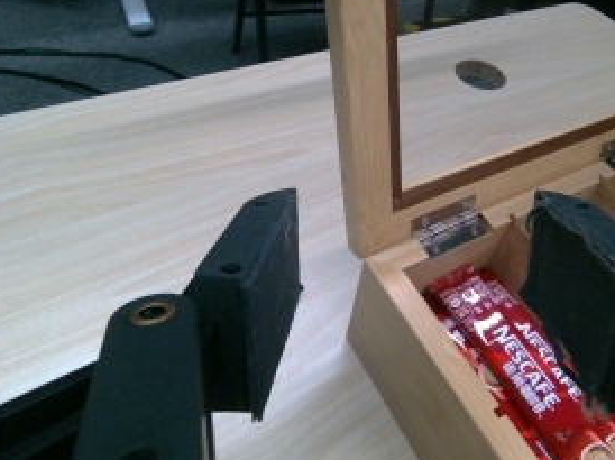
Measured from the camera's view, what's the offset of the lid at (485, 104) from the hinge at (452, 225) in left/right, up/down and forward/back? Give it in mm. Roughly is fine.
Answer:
right by 15 mm, up by 57 mm, back by 4 mm
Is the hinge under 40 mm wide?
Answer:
yes
